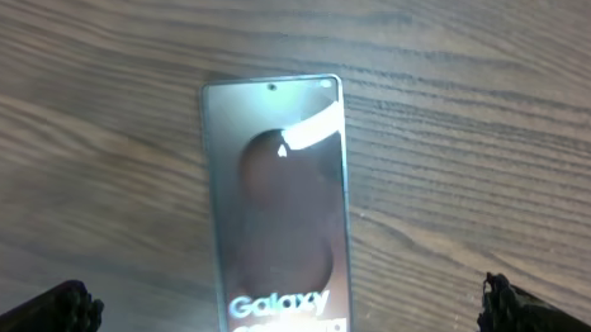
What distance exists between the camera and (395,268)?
26.3cm

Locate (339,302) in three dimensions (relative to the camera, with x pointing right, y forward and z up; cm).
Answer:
(2.6, 25.0, -8.2)

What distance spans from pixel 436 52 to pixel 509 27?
0.169 feet

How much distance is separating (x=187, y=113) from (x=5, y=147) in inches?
3.94

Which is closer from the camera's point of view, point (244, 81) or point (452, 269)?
point (244, 81)

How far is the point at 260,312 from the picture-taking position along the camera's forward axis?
0.803 feet

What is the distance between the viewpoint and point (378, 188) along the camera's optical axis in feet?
0.841

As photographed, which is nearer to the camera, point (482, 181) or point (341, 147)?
point (341, 147)

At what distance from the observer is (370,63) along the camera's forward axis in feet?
0.813

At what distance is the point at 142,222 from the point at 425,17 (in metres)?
0.209

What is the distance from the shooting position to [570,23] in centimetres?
26.4

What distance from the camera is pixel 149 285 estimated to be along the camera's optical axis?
9.53 inches

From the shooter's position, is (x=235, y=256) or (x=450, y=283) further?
(x=450, y=283)

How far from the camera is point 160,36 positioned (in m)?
0.229

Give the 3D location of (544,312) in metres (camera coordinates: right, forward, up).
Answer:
(0.046, 0.077, -0.027)

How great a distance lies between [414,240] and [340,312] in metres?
0.065

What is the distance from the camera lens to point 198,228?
0.796ft

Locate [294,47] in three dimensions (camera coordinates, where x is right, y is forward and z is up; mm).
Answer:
(0, 241, 70)

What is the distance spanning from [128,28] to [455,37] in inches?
7.66

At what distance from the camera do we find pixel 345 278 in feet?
0.819

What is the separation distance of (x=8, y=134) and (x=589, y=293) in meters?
0.381
